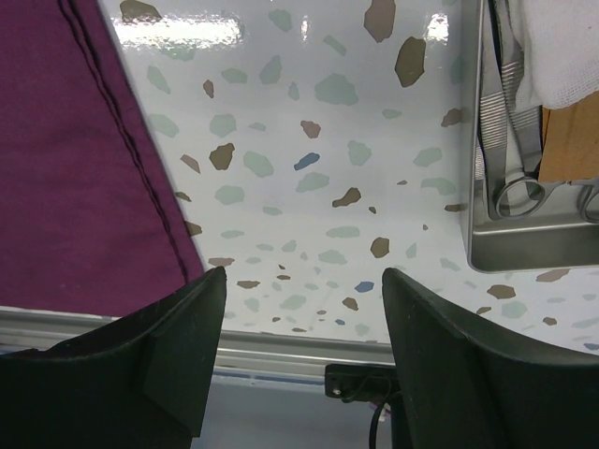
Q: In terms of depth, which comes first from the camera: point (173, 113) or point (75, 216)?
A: Point (173, 113)
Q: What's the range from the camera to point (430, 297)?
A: About 4 inches
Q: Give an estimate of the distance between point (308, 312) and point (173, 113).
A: About 8 inches
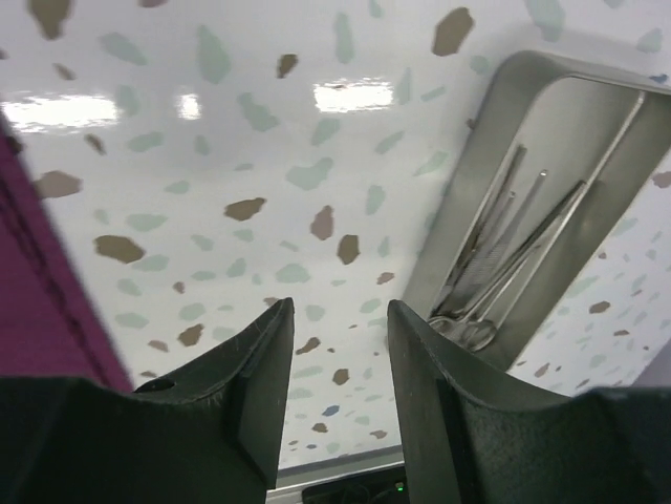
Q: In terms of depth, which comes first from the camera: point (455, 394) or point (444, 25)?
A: Point (455, 394)
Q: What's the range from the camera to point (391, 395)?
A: About 13 inches
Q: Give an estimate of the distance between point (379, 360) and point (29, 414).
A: About 11 inches
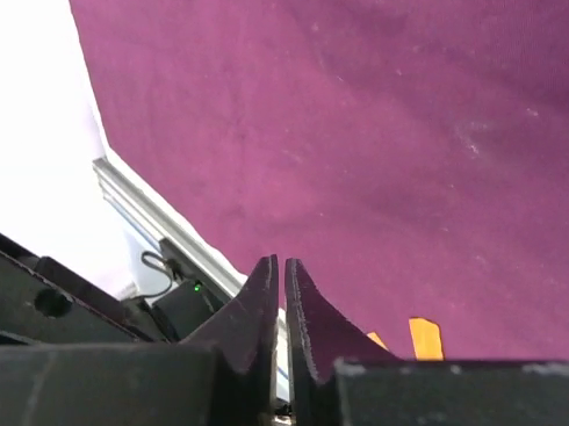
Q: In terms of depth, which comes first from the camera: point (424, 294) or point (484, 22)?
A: Point (484, 22)
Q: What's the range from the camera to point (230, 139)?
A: About 14 inches
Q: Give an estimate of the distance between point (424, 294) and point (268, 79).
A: About 7 inches
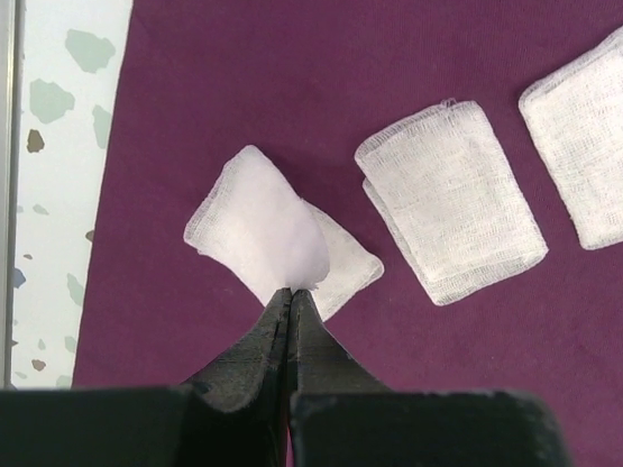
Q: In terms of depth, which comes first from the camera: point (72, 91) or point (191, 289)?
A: Point (72, 91)
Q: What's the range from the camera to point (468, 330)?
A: About 7 inches
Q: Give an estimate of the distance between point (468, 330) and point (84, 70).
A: About 8 inches
